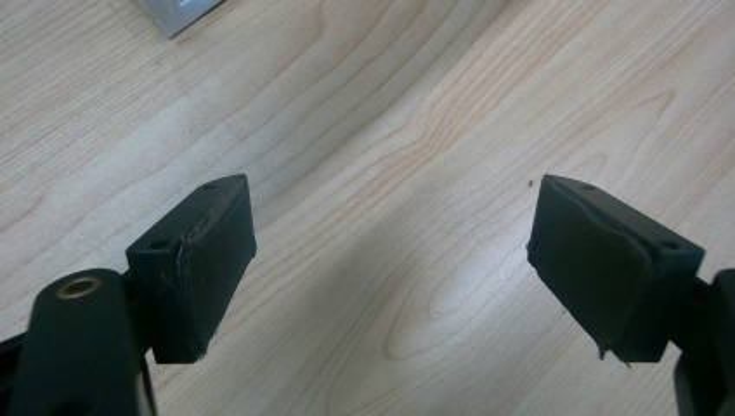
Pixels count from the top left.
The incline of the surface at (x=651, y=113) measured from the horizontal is 0°.
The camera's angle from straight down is 12°.
